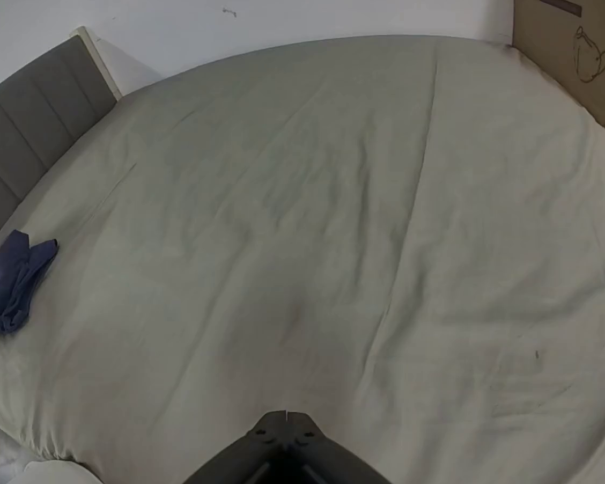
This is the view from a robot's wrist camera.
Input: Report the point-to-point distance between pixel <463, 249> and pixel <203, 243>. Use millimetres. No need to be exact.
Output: 266 millimeters.
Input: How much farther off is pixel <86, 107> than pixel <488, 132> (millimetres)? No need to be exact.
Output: 526 millimeters.
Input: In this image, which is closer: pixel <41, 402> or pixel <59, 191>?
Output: Pixel <41, 402>.
